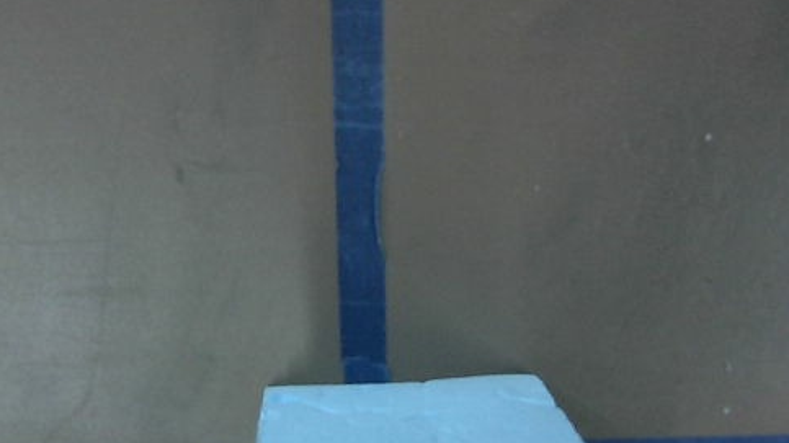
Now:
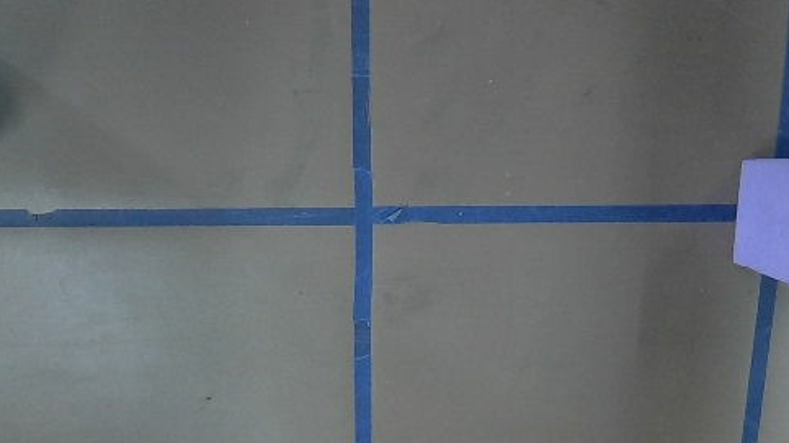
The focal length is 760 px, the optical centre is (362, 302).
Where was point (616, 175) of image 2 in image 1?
out of view
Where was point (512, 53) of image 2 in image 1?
[771, 62]
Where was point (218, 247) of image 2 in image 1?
out of view
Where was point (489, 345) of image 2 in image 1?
out of view
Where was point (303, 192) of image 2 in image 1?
[214, 413]
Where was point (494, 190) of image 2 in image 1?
[690, 402]
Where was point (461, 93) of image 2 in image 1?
[627, 171]
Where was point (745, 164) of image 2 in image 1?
out of view
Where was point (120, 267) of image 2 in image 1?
out of view
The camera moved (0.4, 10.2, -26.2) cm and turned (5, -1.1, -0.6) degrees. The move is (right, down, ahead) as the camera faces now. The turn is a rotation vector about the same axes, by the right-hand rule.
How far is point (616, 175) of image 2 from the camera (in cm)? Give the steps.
Match in image 1: out of view, so can't triangulate
Estimated depth ≈ 43.0 cm
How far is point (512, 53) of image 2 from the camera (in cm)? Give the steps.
Match in image 1: (771, 62)
Lens distortion: small
With the camera's turn undone = (771, 62) rotated by (-5, 1.1, 0.6) degrees = (782, 135)
Shift in x = 782 − 512 = 270 px
Pixels from centre = 782 − 362 = 420 px
Depth = (focal length × move right − pixels from centre × move ahead) / shift = (760 × 0.4 − 420 × (-26.2)) / 270 = (304 − (-11004)) / 270 = 11308 / 270 = 41.9 cm
